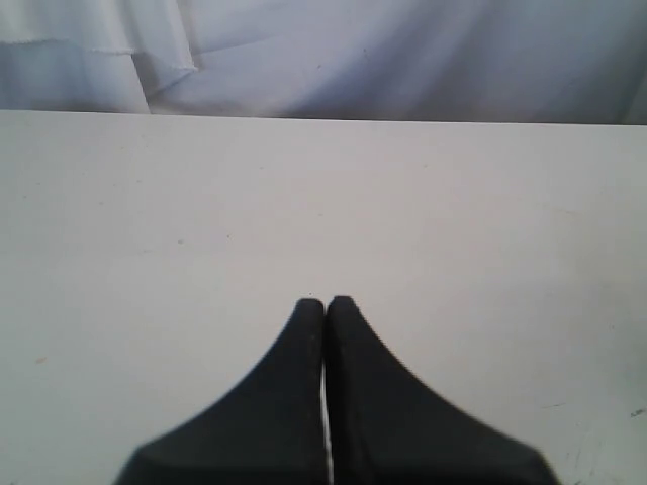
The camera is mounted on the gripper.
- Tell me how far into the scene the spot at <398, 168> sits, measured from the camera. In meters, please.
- 0.571 meters
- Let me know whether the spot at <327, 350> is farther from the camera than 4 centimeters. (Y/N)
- Y
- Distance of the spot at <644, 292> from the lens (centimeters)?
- 39.3 centimeters
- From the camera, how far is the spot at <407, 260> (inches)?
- 16.9 inches
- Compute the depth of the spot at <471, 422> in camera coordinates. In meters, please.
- 0.066 meters
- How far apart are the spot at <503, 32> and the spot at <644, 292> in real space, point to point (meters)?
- 0.508 meters
